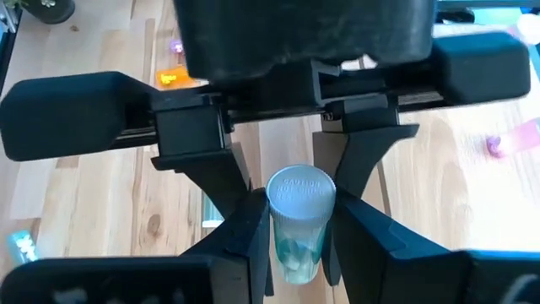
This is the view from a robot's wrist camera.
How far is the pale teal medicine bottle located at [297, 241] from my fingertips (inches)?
0.6in
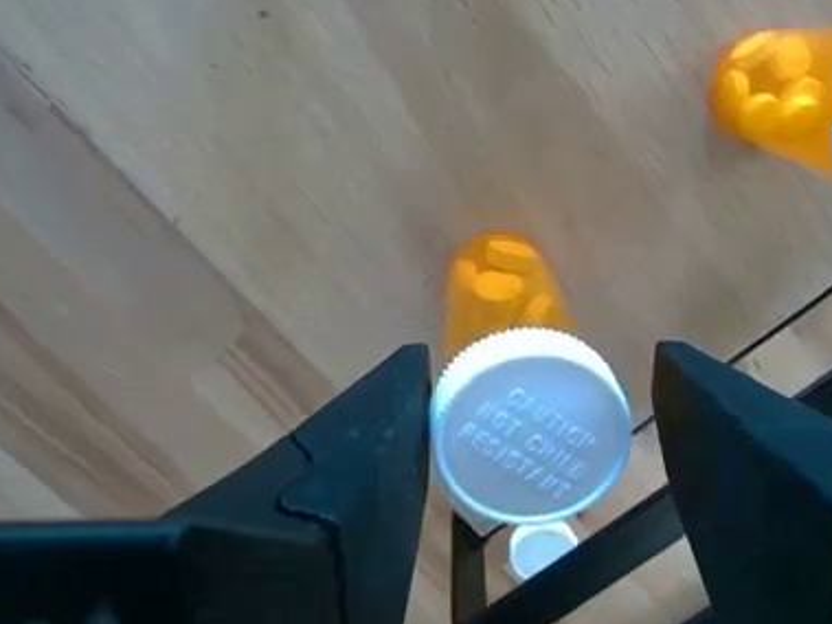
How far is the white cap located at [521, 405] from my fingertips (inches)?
0.8in
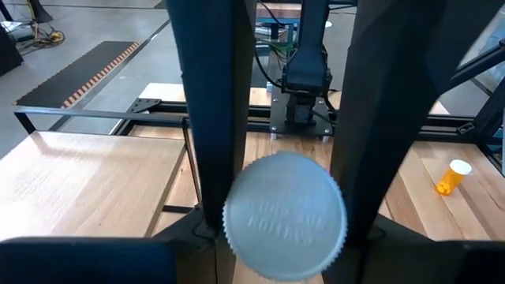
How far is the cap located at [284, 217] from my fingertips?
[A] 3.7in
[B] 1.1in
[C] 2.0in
C
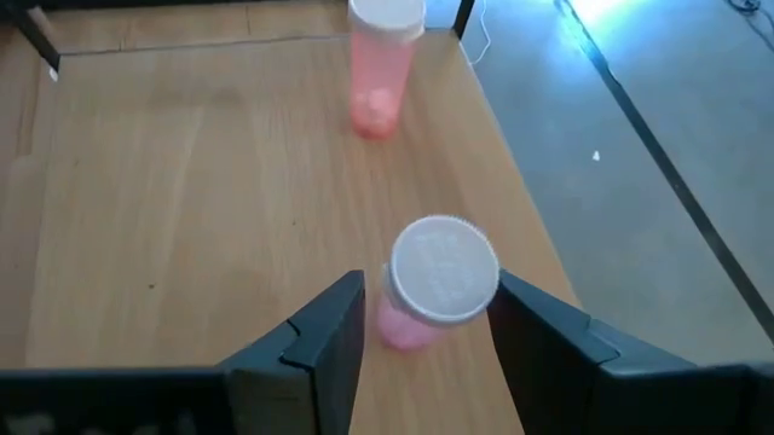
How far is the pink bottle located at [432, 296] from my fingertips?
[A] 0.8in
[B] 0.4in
A
